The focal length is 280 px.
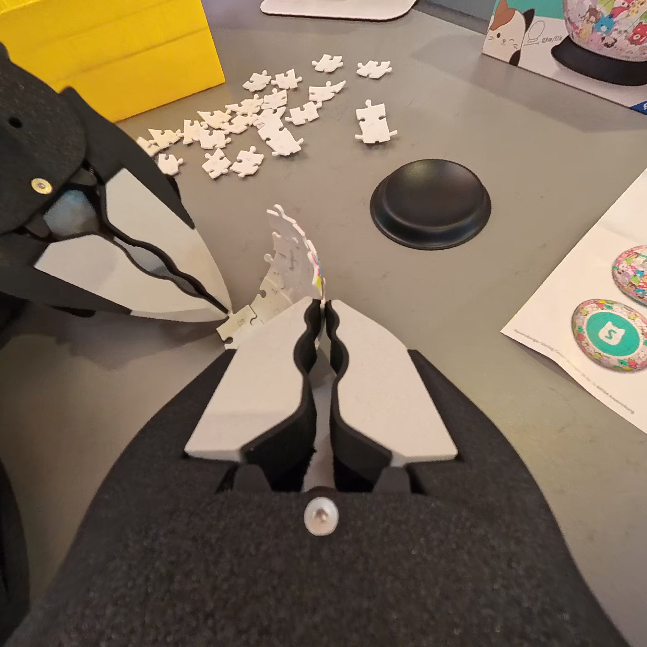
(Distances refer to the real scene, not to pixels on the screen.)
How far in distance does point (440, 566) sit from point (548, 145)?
12.37 inches

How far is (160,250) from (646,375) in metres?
0.277

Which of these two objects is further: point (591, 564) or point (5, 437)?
point (5, 437)

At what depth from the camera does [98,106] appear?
0.319m

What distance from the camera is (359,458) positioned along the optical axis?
70 mm

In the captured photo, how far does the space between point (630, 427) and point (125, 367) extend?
1.016 ft

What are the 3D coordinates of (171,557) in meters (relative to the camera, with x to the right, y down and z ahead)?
(-0.024, 0.037, 0.044)

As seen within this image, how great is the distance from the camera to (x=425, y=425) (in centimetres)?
7.0

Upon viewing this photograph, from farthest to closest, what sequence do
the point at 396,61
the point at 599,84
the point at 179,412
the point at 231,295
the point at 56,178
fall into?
the point at 396,61 → the point at 599,84 → the point at 231,295 → the point at 56,178 → the point at 179,412

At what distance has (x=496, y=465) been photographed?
0.061 meters

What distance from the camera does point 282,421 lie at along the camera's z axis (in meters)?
0.069

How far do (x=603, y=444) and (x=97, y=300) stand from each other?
0.267m

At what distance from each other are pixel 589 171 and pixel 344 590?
31.1 centimetres

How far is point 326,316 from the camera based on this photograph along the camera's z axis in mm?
125

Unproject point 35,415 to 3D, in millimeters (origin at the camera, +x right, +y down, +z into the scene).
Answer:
(-202, 64, 193)

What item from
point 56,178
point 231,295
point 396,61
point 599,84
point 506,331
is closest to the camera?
point 56,178

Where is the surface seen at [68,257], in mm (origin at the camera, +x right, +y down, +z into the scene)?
(-118, -31, 129)

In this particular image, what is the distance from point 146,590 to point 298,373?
5.3 cm

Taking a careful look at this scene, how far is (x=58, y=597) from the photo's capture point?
43 mm

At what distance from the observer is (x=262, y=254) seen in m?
0.226

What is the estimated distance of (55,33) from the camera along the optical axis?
260 millimetres

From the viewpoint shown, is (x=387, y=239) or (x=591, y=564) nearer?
(x=591, y=564)

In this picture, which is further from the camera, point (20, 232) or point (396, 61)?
point (396, 61)
